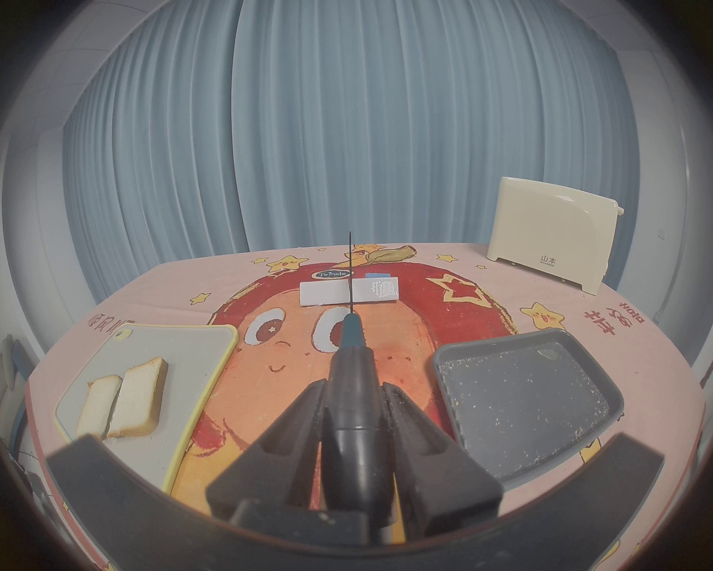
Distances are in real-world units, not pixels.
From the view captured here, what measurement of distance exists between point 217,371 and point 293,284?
0.538 ft

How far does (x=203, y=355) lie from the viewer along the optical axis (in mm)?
149

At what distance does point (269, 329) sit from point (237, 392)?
0.075 m

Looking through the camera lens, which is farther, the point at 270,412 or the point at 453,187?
the point at 453,187

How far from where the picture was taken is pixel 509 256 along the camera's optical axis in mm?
294

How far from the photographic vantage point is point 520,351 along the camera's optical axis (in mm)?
134

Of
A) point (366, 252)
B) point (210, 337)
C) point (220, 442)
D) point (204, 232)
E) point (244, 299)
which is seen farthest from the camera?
point (204, 232)

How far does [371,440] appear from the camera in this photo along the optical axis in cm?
5.3

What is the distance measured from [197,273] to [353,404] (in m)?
0.459

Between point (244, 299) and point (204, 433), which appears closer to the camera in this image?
point (204, 433)

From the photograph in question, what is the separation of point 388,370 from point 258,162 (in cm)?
101.1

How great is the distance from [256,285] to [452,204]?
0.875m

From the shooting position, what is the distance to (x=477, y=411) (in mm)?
98

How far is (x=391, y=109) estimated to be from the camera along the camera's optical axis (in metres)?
0.630

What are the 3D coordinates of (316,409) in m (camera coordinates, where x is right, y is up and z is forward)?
(-0.015, -0.048, 0.066)

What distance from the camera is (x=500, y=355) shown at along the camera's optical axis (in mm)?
134

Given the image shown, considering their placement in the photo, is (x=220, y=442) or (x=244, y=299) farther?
(x=244, y=299)

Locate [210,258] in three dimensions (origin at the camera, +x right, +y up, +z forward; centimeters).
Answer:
(-39.0, 7.4, 43.9)

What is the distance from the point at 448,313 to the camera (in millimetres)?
197

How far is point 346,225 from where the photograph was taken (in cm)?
89.3

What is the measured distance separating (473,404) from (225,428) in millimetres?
165

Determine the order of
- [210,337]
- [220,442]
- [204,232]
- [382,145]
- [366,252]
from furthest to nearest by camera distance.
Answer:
[204,232] > [382,145] > [366,252] > [210,337] > [220,442]

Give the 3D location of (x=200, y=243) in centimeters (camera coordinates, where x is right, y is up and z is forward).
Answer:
(-92.5, 25.4, 94.3)
